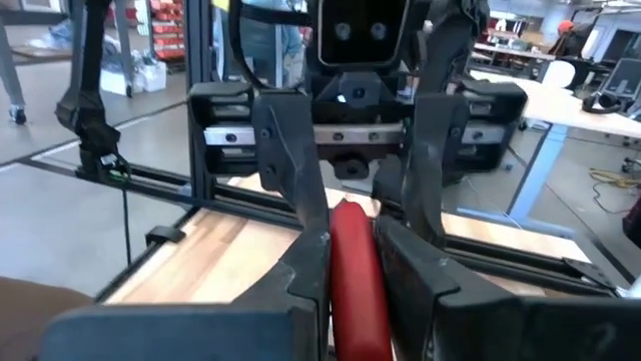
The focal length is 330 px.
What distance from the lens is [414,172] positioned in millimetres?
152

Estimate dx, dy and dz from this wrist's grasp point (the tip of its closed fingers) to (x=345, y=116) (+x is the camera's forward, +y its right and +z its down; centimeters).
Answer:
(7.6, 0.4, -5.3)

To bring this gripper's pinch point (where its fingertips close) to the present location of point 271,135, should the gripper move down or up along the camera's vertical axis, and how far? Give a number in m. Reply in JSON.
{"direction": "up", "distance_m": 0.040}

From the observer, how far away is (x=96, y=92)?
61.5cm

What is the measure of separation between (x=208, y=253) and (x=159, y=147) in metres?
2.131

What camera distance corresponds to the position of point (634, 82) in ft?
9.503

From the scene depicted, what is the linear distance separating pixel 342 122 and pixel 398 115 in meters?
0.032

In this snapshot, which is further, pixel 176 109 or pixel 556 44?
pixel 556 44

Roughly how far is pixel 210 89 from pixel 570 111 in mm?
2047

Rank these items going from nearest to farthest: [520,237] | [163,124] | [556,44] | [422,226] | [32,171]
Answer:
[422,226] < [520,237] < [32,171] < [163,124] < [556,44]

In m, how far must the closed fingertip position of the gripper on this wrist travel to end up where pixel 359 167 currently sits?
0.094

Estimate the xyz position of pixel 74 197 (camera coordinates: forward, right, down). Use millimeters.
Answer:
(1750, -1335, 106)

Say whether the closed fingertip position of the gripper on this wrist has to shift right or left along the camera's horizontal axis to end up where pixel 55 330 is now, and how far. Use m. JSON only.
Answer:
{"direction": "left", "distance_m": 0.038}

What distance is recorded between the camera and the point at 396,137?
0.188 meters

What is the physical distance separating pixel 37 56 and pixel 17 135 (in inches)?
32.50

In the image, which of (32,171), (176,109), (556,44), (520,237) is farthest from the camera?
(556,44)

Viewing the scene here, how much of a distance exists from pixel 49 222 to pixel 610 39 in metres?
5.197

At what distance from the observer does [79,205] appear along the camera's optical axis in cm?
169.5

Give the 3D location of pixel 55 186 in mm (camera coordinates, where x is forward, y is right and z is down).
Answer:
(1812, -1490, 47)

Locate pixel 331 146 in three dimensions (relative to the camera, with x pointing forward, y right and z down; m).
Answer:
(0.193, 0.007, -0.018)

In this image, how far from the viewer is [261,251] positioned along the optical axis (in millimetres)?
541

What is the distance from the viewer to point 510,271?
547mm

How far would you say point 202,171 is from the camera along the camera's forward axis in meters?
0.600

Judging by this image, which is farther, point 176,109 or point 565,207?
point 176,109

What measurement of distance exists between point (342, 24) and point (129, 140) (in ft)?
8.838

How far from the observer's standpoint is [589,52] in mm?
3641

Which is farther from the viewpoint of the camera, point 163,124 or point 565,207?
point 163,124
